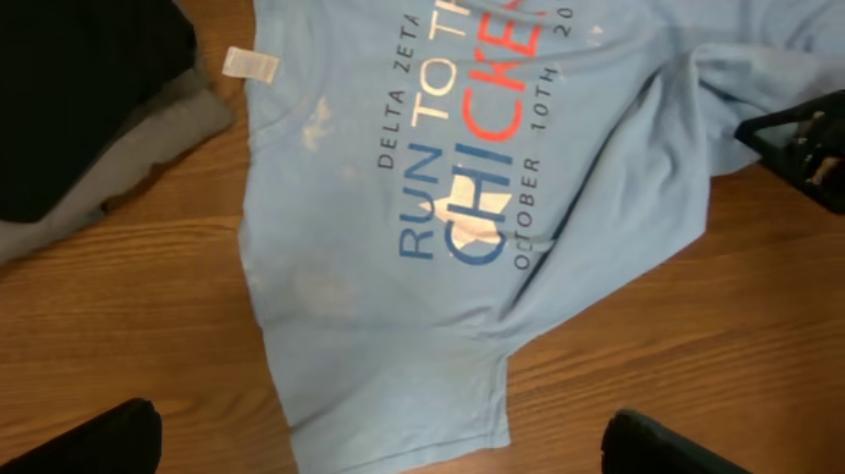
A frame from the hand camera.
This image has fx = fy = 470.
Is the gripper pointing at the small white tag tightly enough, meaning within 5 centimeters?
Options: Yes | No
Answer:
No
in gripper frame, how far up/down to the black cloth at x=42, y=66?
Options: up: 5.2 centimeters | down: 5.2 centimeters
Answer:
up: 5.2 centimeters
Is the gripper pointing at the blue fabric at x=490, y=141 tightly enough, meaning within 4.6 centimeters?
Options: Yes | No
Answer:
No
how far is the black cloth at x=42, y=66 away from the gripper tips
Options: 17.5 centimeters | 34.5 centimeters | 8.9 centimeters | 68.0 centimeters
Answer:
34.5 centimeters
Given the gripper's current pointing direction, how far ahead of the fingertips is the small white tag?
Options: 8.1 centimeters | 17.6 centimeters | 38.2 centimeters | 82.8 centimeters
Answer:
38.2 centimeters
